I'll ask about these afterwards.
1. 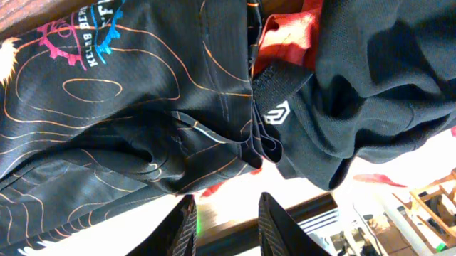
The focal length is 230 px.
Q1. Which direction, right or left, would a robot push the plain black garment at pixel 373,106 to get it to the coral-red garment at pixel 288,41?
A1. left

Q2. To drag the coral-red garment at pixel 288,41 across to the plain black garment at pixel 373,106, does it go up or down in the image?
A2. down

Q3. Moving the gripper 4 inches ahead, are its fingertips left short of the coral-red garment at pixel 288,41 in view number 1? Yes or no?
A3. no

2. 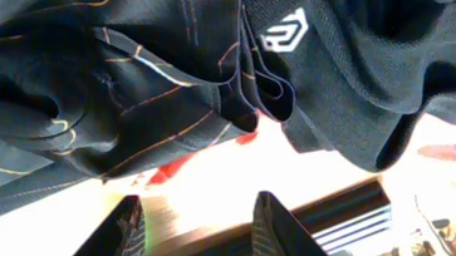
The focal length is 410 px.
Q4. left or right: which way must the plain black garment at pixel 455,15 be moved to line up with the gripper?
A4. left

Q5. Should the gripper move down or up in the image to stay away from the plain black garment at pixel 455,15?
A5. down

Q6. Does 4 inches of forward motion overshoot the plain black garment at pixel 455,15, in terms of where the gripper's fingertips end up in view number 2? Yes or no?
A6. yes

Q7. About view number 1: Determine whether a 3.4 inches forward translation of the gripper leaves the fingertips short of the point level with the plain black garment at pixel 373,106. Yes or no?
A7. no

